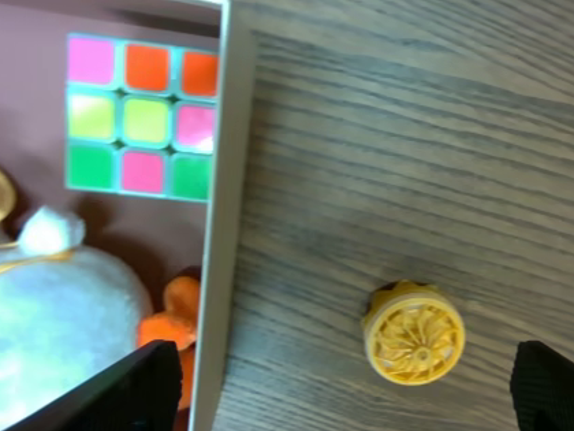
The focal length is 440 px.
The z-distance from the camera to the point at (365, 364) is 9.9 in.
The z-distance from the camera to the point at (163, 177) is 6.9 in.
The z-distance from the camera to the point at (301, 133) is 8.7 in.
The z-distance from the camera to the point at (427, 292) is 8.8 in.
The z-distance from the camera to the point at (567, 268) is 9.2 in.
The z-distance from the camera to the point at (443, 360) is 8.7 in.
The distance from the camera to the point at (461, 48) comes out to 8.2 in.
The direct distance between the point at (365, 364) and the point at (461, 48) works out to 7.0 in.
